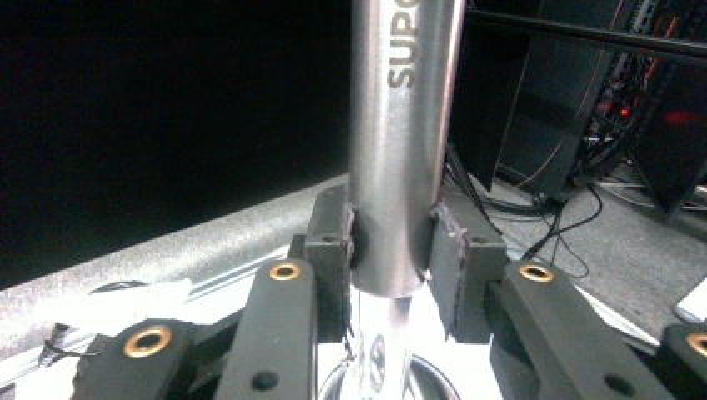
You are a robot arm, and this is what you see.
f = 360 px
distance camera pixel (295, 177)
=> 146.5cm
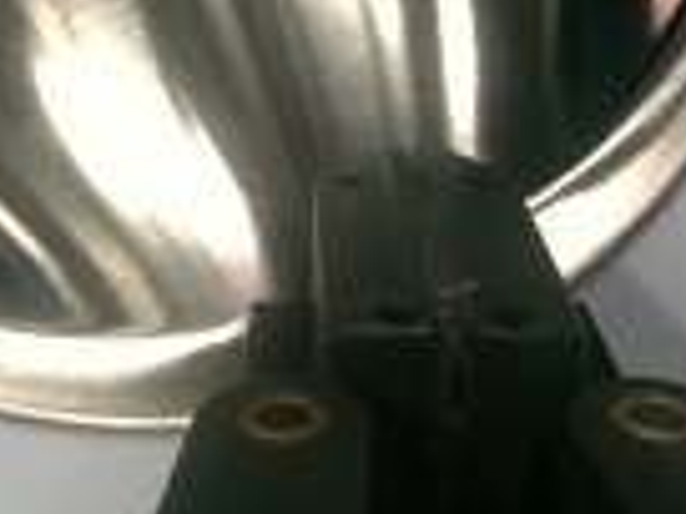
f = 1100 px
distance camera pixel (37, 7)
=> 12.6cm
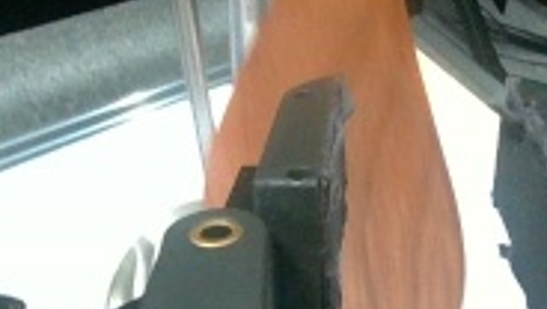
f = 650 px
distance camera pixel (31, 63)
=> 141.3cm
